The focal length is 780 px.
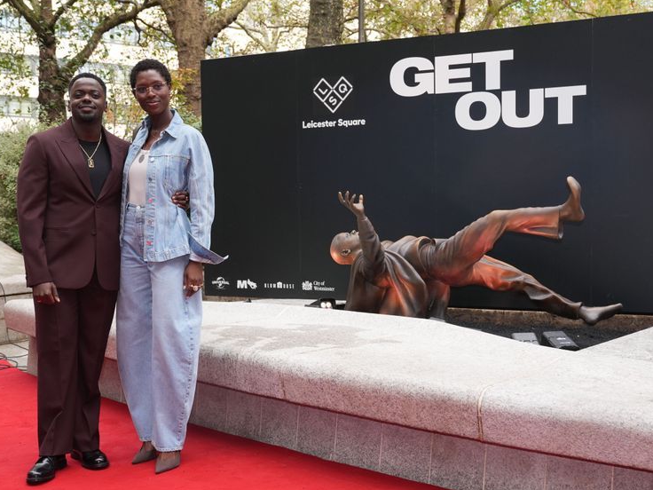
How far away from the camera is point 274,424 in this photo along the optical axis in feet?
14.0

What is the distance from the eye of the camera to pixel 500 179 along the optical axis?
7.56 m

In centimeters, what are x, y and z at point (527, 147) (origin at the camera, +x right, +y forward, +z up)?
(192, 741, 93)

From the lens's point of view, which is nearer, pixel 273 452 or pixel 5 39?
pixel 273 452

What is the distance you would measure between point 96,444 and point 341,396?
4.26 feet

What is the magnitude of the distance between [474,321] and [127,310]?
215 inches

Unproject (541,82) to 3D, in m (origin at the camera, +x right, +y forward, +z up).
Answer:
(2.03, 7.30, 1.53)

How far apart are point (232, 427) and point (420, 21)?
73.8 feet

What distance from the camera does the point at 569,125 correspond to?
7.27m

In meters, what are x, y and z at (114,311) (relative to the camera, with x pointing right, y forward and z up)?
(-1.14, 4.21, -0.36)

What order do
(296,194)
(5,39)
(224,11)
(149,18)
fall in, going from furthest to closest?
(149,18) → (5,39) → (224,11) → (296,194)

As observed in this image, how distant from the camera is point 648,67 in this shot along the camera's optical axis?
6.99m

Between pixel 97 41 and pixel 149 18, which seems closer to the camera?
pixel 97 41

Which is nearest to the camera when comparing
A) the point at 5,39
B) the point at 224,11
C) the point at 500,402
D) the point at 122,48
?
the point at 500,402

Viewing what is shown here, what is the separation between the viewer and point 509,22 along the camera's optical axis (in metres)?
28.5

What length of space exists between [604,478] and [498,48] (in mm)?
5218

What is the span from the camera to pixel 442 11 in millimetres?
25831

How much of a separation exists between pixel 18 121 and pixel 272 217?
27.0 feet

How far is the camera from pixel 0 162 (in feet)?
42.4

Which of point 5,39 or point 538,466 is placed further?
point 5,39

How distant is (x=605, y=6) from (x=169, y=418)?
82.9ft

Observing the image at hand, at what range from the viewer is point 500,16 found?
2602 centimetres

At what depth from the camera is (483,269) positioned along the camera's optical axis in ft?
25.1
